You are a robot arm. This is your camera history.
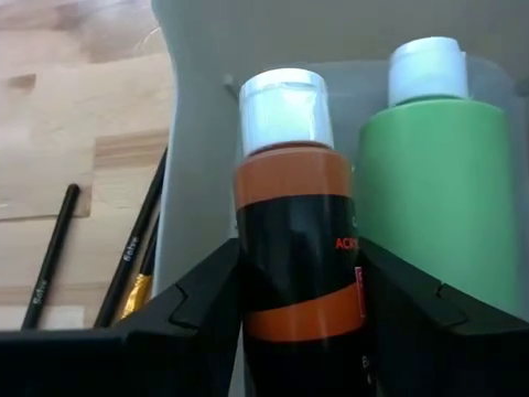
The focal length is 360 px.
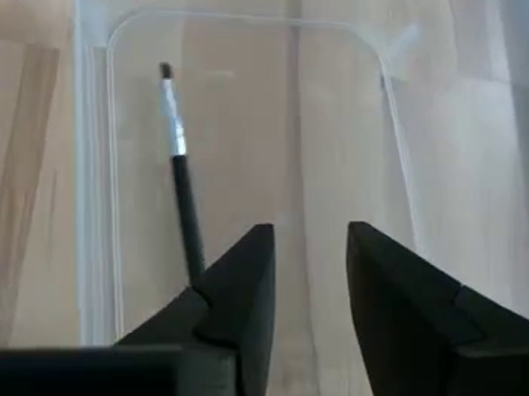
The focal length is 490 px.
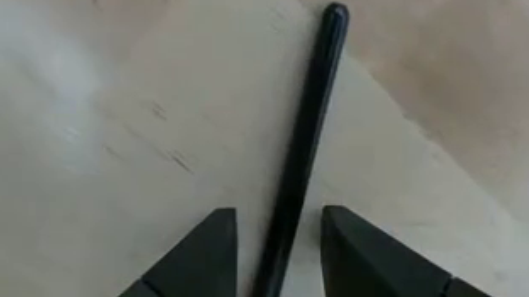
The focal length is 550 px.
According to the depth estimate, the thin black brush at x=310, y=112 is 10.8 cm from the camera.
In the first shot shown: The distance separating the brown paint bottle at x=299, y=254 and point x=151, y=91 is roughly 14.6 cm.
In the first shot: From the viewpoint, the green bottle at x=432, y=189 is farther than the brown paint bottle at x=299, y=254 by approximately 2.8 cm.
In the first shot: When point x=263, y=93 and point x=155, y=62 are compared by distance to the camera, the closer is point x=263, y=93.
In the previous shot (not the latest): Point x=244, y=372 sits 6.5 cm from the camera.
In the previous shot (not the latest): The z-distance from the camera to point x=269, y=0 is 21.0 cm.
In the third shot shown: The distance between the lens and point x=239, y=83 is 10.7 cm.
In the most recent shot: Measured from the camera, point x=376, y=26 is 10.9 cm away.
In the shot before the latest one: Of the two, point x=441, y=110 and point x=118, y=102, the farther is point x=441, y=110.
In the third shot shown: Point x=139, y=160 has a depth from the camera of 10.8 cm.
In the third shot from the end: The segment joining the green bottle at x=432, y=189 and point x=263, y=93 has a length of 6.2 cm.
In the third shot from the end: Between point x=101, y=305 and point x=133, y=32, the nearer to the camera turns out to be point x=101, y=305.
